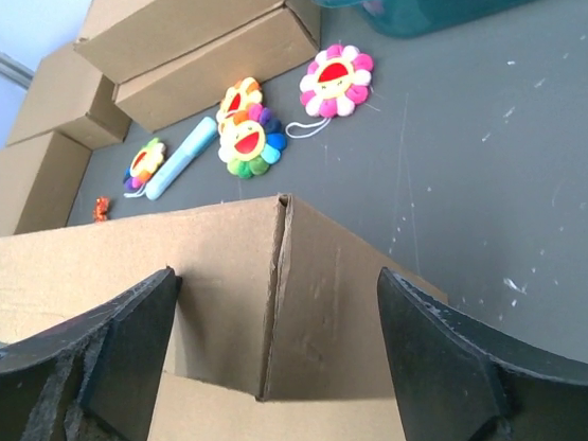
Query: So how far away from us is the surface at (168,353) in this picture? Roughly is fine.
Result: It's 14 cm away.
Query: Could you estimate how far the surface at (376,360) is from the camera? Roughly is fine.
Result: Depth: 18 cm.
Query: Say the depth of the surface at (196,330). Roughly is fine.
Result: Its depth is about 13 cm.
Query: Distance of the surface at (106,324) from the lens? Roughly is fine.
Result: 9 cm, roughly.
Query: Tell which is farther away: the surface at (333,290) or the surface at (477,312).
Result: I'd go with the surface at (477,312).
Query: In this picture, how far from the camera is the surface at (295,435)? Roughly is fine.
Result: 29 cm or so.
